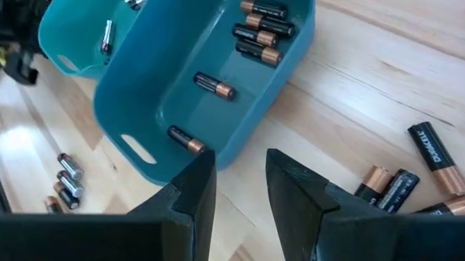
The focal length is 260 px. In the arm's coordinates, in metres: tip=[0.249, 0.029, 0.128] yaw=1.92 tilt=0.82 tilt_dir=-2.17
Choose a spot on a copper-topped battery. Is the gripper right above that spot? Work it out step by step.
Copper-topped battery: at (209, 83)
Spot straight below the gripper: (310, 178)
Error right in the picture: about -0.088 m
Error up in the picture: about 0.096 m
Picture right, in the arm's axes = (cos(yaw), sin(yaw)) = (cos(1.92), sin(1.92)) = (-0.342, 0.940)
Picture up, in the arm's axes = (-sin(yaw), cos(yaw)) = (-0.940, -0.342)
Move = error right * picture right + error up * picture up = -0.088 * (-0.342, 0.940) + 0.096 * (-0.940, -0.342) = (-0.060, -0.116) m
Target = tip + move = (0.249, 0.029) + (-0.060, -0.116) = (0.189, -0.087) m
Length of the move = sqrt((-0.060)^2 + (-0.116)^2) = 0.131 m
Lined up (within 0.02 m)? 0.131 >= 0.02, so no
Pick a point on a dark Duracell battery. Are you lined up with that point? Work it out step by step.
Dark Duracell battery: at (451, 183)
Spot straight below the gripper: (310, 178)
Error right in the picture: about 0.087 m
Error up in the picture: about -0.005 m
Picture right, in the arm's axes = (cos(yaw), sin(yaw)) = (cos(1.92), sin(1.92)) = (-0.342, 0.940)
Picture up, in the arm's axes = (-sin(yaw), cos(yaw)) = (-0.940, -0.342)
Move = error right * picture right + error up * picture up = 0.087 * (-0.342, 0.940) + (-0.005) * (-0.940, -0.342) = (-0.025, 0.083) m
Target = tip + move = (0.249, 0.029) + (-0.025, 0.083) = (0.224, 0.112) m
Length of the move = sqrt((-0.025)^2 + 0.083^2) = 0.087 m
Lined up (within 0.02 m)? 0.087 >= 0.02, so no
